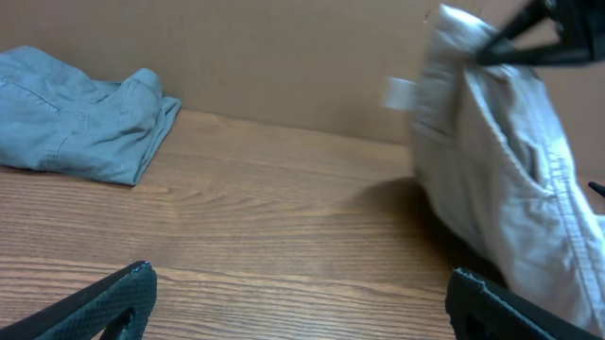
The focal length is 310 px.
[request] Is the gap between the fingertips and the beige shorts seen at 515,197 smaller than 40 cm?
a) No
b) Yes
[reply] b)
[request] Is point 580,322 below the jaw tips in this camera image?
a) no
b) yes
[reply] b)
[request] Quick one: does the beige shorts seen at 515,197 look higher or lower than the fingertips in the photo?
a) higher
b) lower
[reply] a)
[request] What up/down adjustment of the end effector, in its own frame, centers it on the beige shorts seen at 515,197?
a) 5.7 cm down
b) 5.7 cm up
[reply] a)
